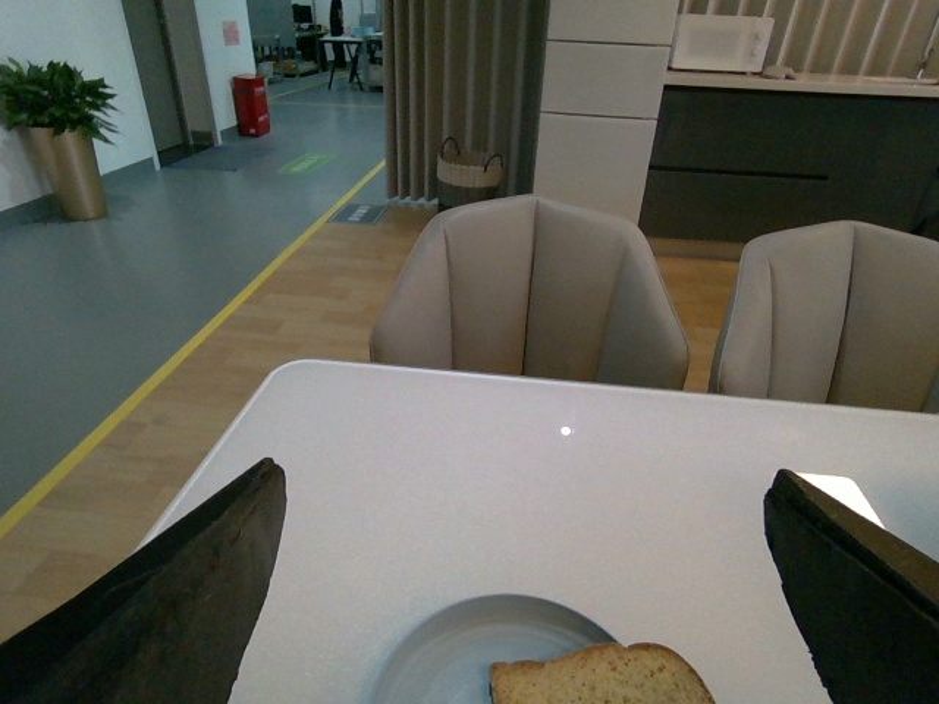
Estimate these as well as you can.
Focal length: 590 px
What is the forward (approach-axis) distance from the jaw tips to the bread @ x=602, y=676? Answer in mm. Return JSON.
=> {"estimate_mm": 158}
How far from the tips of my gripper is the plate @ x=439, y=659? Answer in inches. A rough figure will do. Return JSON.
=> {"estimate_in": 16}
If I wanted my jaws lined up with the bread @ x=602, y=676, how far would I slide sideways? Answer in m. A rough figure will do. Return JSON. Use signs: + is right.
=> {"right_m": 0.08}
